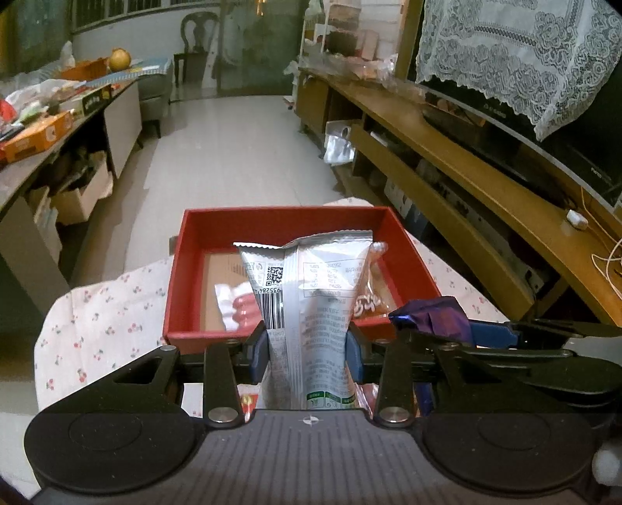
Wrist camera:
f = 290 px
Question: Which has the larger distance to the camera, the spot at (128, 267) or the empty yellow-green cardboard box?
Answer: no empty yellow-green cardboard box visible

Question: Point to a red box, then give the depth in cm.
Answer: (272, 222), 38.2 centimetres

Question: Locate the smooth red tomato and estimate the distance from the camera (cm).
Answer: not in view

